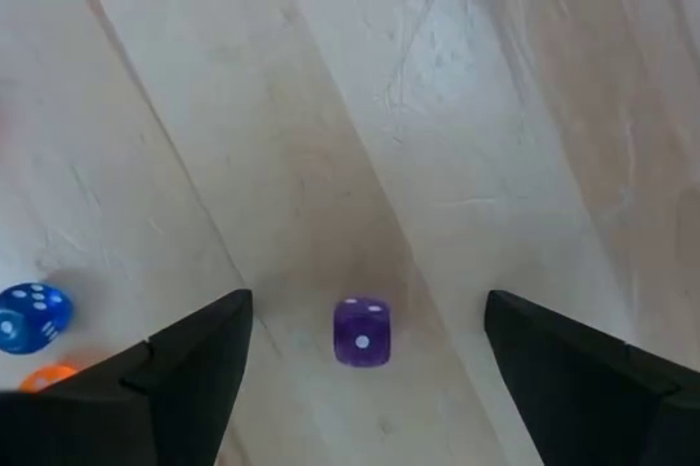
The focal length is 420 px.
How wide is the small purple die at (362, 332) where the fingers would close on it in centimeters? Answer in JSON. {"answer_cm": 1.3}
The wooden table at (460, 154) is how far from the camera in centimeters? Answer in JSON. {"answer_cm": 10.3}
Where along the depth axis is the small purple die at (362, 332), counting from the camera in centimeters? Answer in JSON. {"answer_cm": 9.8}
